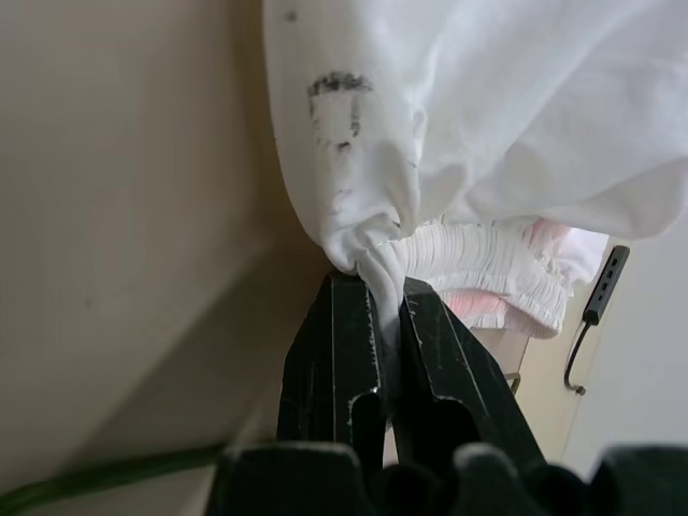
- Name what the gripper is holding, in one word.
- Fabric
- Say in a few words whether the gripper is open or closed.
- Closed on something
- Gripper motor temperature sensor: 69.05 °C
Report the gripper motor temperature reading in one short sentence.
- The gripper motor temperature is 69.05 °C.
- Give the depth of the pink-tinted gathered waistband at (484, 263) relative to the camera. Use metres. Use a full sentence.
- The picture puts the pink-tinted gathered waistband at (484, 263) at a depth of 0.13 metres.
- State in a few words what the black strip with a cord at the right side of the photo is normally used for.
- Powering several electrical devices
